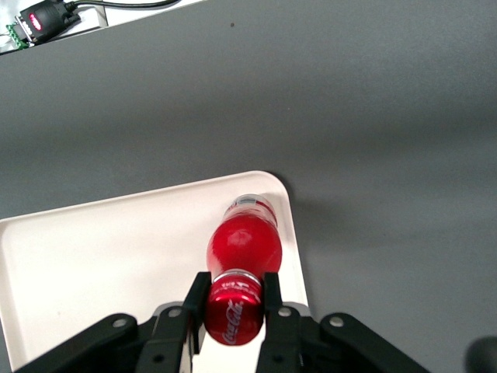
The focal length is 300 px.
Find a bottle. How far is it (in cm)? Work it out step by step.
Pixel: (244, 248)
Endpoints: (208, 268), (277, 271)
Apparent span = √((277 − 208)² + (271 − 268)²) = 69 px
True span ≈ 4.0 cm
Distance = focal length × true span ÷ apparent span = 300 × 4.0 ÷ 69 = 17.4 cm
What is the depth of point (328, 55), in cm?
30.9
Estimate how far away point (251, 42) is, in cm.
31.6
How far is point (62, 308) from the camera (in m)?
0.36
